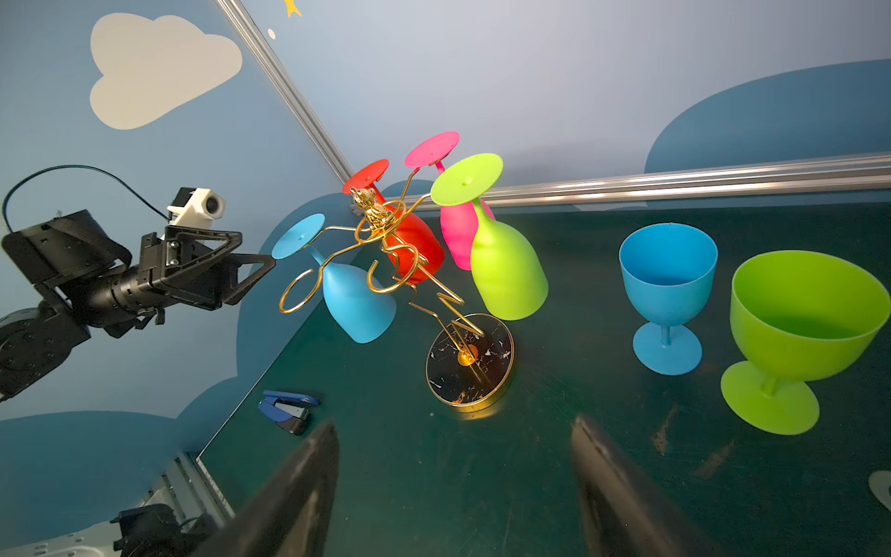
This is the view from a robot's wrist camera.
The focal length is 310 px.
If this image had been mistakenly mirrored left-to-right, on which side of the blue cup near x=669, y=254 would the green cup near x=809, y=306 appear, right or left?
Answer: left
From the camera, which is not to the left of the other, the blue cup near x=669, y=254 or the green cup near x=809, y=306?
Answer: the green cup
